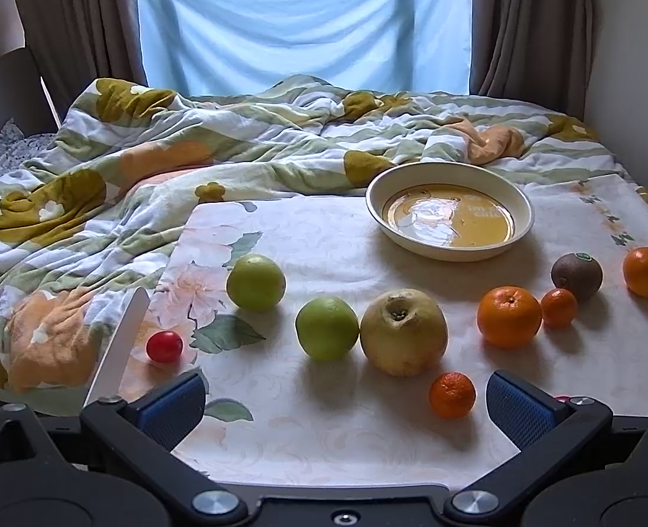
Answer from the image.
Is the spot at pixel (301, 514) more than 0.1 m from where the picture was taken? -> No
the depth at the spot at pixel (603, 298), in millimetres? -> 395
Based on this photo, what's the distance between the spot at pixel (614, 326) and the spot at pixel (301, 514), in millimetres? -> 420
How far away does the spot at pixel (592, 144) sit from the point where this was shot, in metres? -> 1.049
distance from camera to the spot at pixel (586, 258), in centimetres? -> 38.7
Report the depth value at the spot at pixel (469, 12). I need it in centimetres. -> 143.1
